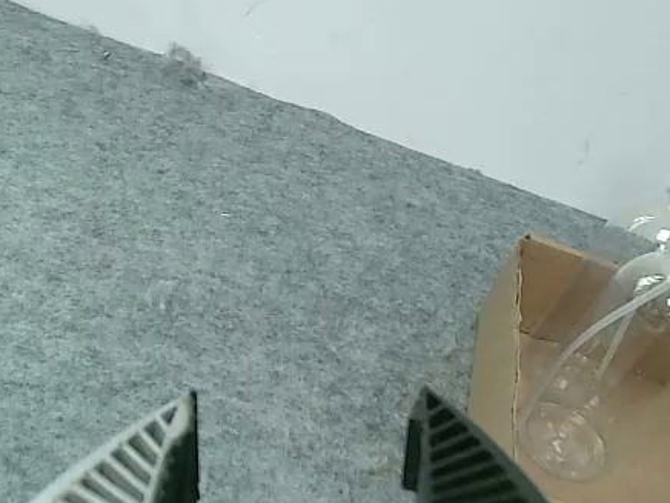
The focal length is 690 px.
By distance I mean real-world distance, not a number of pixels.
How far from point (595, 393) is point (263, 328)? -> 13.7 centimetres
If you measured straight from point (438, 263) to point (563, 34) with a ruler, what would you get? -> 15.7 centimetres
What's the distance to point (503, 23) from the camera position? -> 42.7 centimetres
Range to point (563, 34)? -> 42.3 centimetres
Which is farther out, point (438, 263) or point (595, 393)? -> point (438, 263)
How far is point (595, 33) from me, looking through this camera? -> 41.9 centimetres
